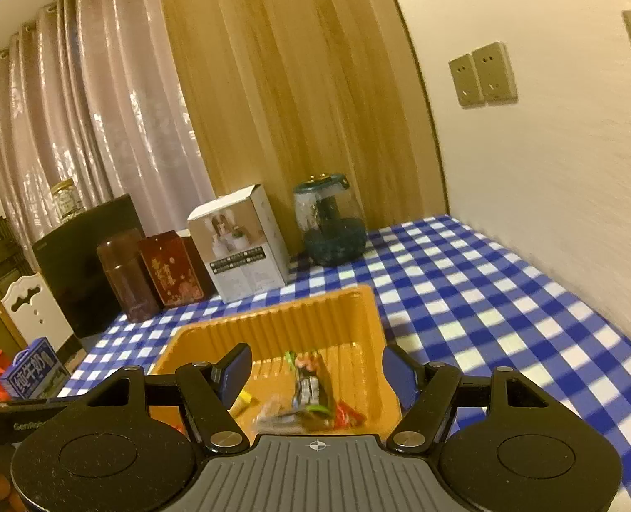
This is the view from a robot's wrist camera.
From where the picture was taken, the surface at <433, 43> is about 469 millimeters away.
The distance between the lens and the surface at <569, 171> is 269 millimeters.
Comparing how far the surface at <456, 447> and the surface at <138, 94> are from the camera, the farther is the surface at <138, 94>.
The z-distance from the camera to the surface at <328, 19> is 524 millimeters.
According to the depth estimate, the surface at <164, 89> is 1279 millimeters from the camera.
